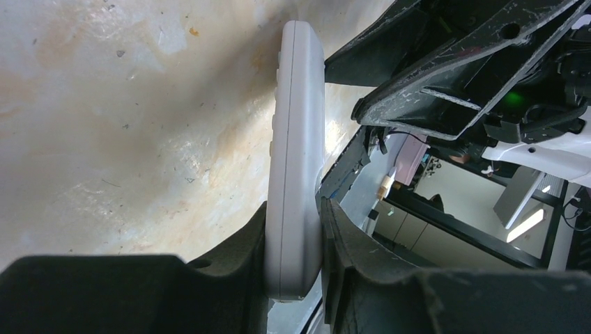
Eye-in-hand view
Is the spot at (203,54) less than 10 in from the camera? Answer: yes
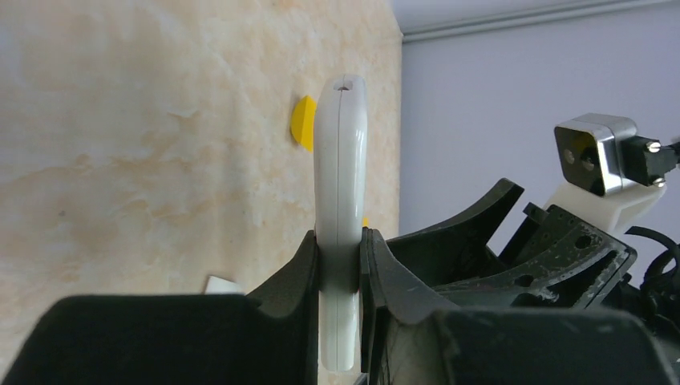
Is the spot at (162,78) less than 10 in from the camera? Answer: yes
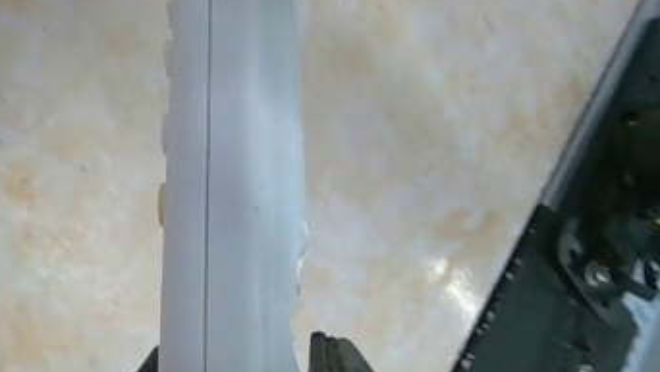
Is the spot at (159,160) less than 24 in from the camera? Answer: yes
